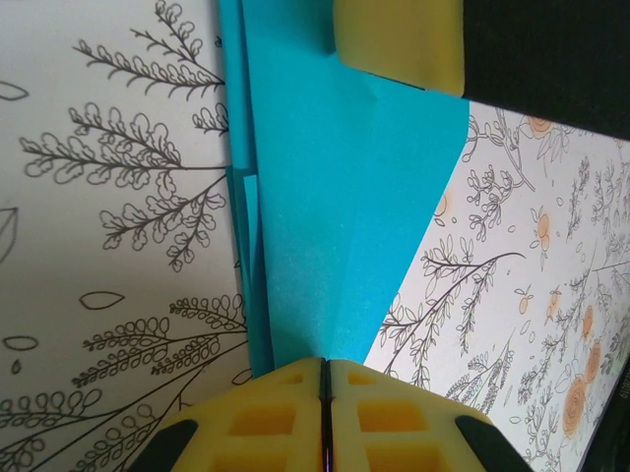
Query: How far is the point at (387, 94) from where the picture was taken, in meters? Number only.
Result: 0.107
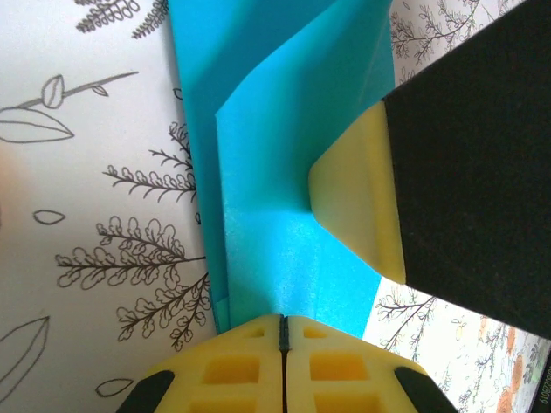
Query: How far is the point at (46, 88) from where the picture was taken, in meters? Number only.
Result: 0.061
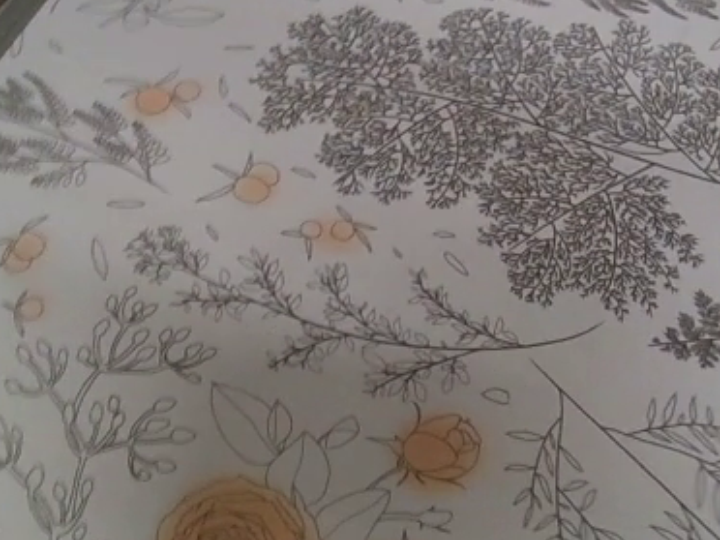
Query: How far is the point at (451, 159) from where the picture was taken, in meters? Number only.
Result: 0.227
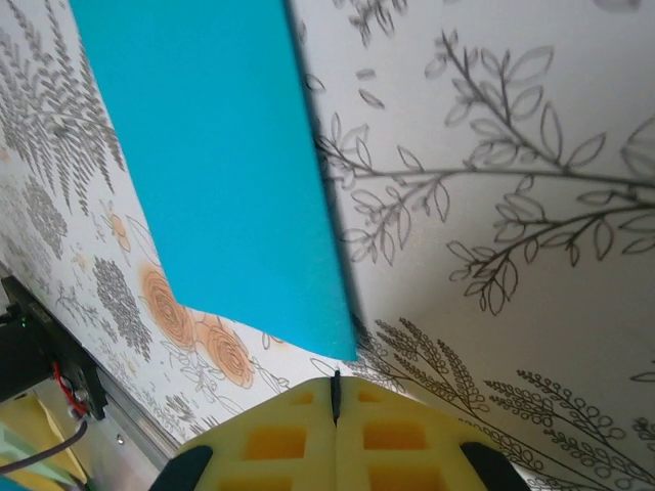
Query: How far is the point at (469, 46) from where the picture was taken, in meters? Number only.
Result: 0.060
